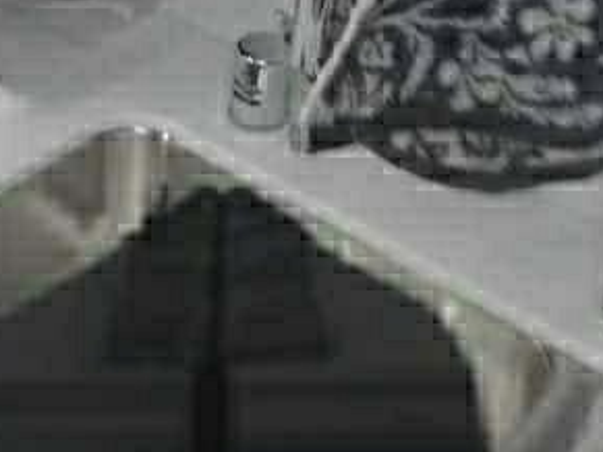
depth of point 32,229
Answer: approximately 80.8 centimetres
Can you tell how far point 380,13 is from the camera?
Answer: approximately 57.5 centimetres
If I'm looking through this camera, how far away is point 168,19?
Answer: approximately 92.0 centimetres
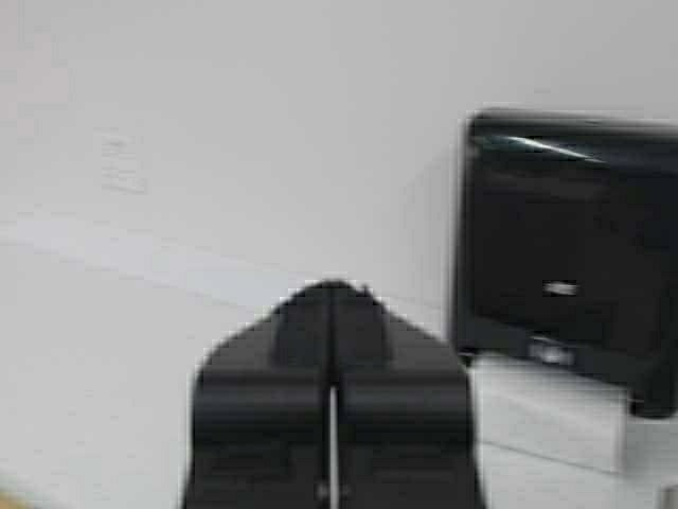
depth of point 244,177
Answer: approximately 119.9 centimetres
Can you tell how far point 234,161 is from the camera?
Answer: approximately 119.9 centimetres
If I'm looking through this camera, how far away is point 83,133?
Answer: approximately 136.1 centimetres
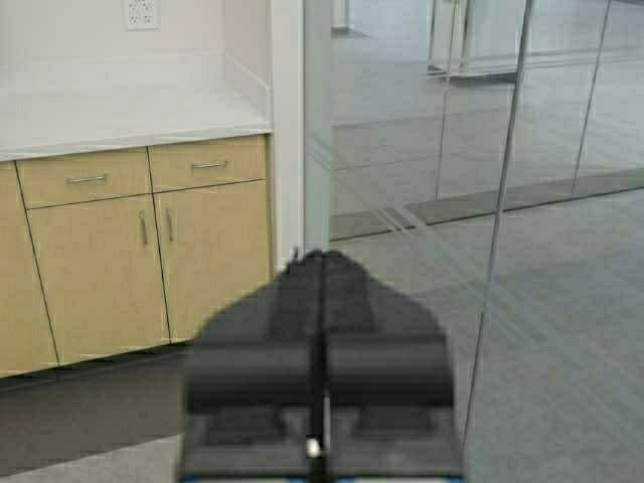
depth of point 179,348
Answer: approximately 205.3 centimetres
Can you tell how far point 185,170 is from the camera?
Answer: approximately 176.3 centimetres
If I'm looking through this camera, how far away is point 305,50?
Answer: approximately 170.0 centimetres
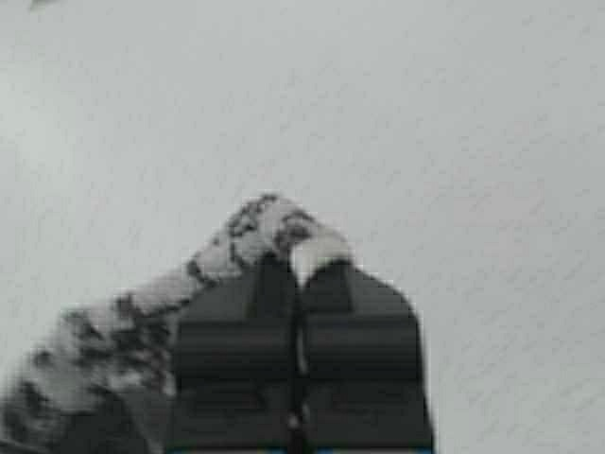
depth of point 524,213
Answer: approximately 31.1 centimetres
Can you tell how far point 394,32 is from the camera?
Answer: approximately 42.9 centimetres
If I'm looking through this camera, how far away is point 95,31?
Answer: approximately 57.1 centimetres
